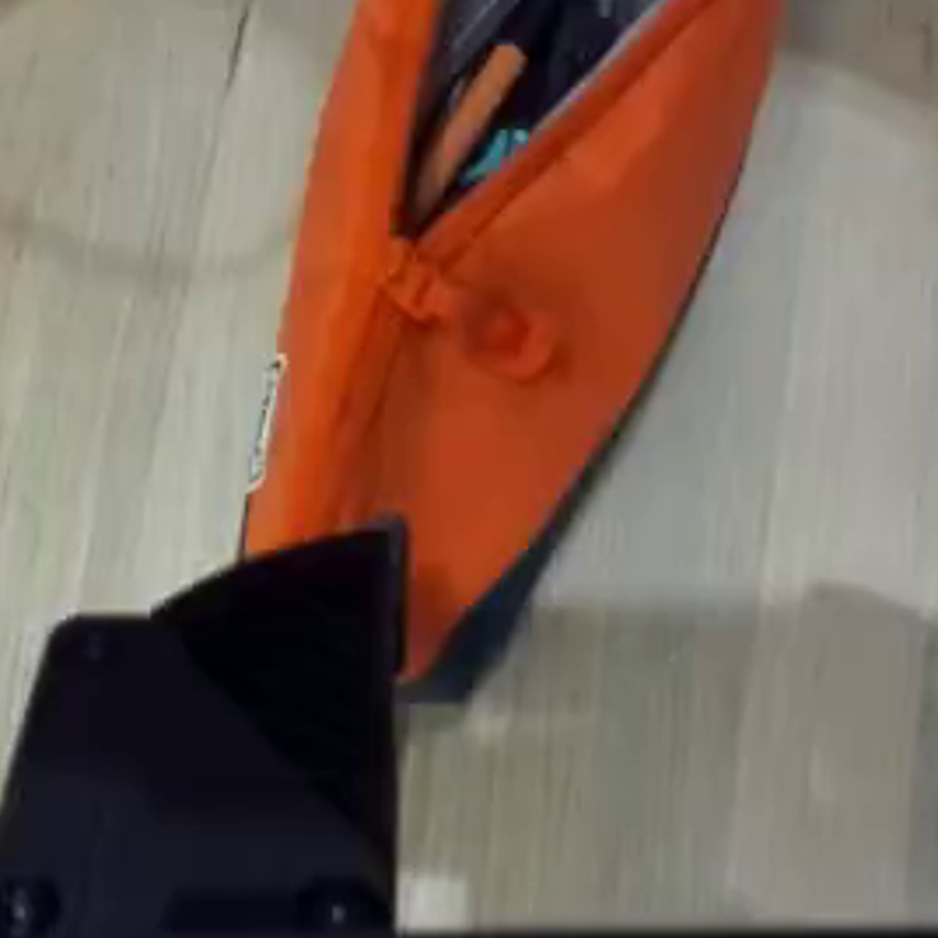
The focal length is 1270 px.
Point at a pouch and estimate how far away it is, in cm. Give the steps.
Pixel: (481, 316)
Opposite edges: (302, 210), (672, 328)
Apparent size = √((672 - 302)² + (328 - 210)²) = 388 px
Actual size ≈ 10.3 cm
Distance from the camera = focal length · actual size / apparent size = 1270 · 10.3 / 388 = 33.7 cm
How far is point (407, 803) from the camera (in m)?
0.36
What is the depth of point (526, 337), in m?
0.32
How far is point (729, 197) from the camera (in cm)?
36.9
